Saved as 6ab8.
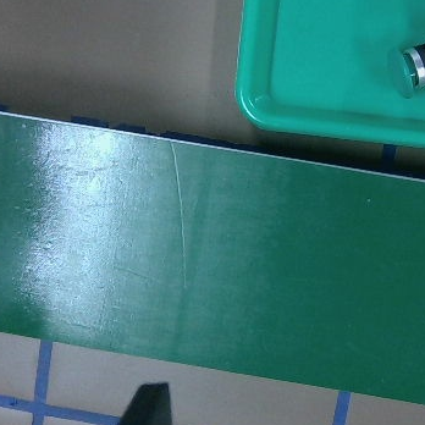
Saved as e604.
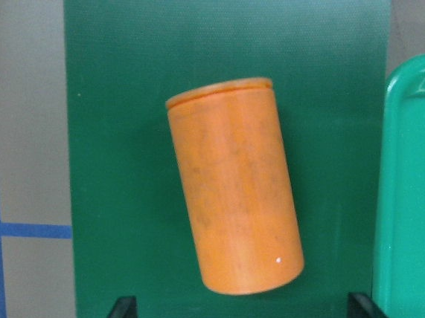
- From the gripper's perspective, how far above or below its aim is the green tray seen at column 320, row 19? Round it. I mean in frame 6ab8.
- 16 cm up.
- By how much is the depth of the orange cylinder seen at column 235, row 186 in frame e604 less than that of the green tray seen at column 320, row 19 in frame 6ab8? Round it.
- 30 cm.
